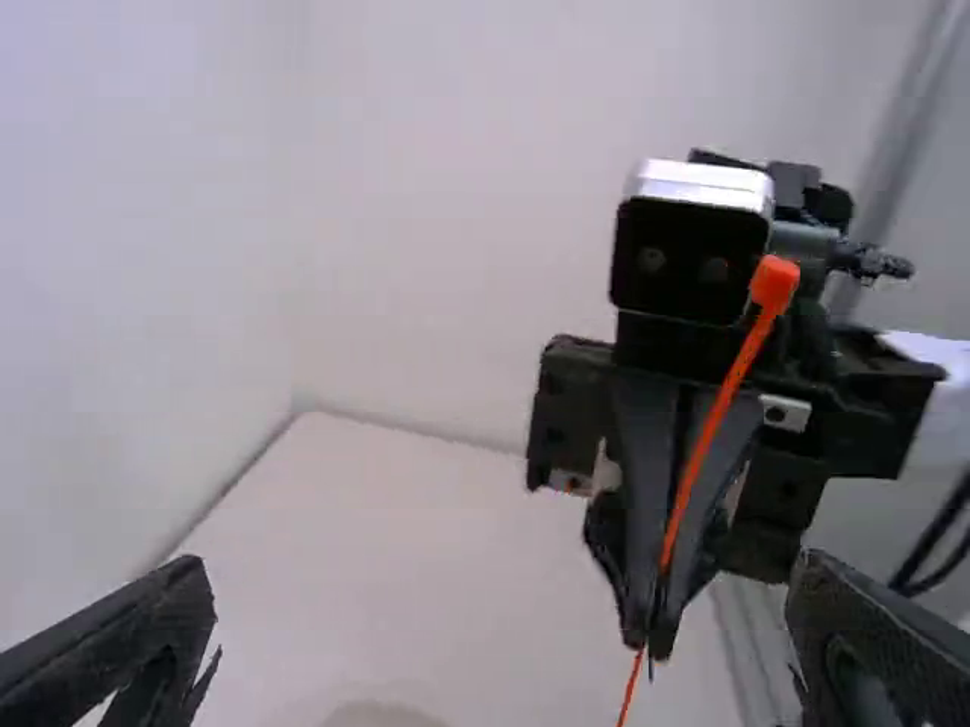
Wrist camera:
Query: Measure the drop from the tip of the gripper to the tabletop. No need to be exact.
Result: 482 mm.
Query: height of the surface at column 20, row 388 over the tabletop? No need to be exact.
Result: 281 mm.
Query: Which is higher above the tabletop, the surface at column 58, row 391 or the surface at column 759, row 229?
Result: The surface at column 759, row 229.
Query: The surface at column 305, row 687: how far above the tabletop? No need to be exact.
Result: 0 mm.
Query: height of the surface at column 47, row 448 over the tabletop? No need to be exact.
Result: 215 mm.
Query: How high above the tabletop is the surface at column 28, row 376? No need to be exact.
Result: 288 mm.
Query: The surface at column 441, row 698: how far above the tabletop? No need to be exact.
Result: 0 mm.
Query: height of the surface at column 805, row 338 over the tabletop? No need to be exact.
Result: 478 mm.
